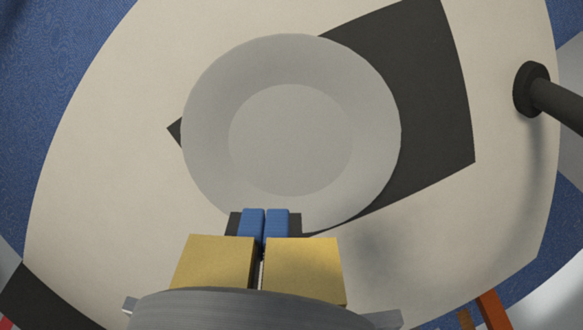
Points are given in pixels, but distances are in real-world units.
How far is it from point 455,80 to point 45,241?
3.460 ft

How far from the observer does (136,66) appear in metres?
0.247

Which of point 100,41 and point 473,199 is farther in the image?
point 100,41

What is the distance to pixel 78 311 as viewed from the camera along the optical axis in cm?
77.6

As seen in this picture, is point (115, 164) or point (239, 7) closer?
point (239, 7)

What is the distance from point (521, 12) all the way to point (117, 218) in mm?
753

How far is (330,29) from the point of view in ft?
0.762

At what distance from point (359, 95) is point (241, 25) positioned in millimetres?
149

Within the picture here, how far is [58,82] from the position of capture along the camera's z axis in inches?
30.75

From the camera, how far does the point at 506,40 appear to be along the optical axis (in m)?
0.215

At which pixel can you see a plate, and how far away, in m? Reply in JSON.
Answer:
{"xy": [291, 130], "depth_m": 0.289}

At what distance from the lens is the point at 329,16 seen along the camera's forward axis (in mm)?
225

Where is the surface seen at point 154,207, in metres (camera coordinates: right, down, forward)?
(-0.228, 0.072, 0.362)

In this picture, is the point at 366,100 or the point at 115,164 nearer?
the point at 366,100

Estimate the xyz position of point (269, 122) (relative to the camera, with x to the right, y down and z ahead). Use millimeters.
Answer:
(-26, -49, 284)

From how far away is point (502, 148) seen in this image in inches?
11.81

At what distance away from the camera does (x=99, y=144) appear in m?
0.301

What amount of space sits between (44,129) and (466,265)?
1968 mm
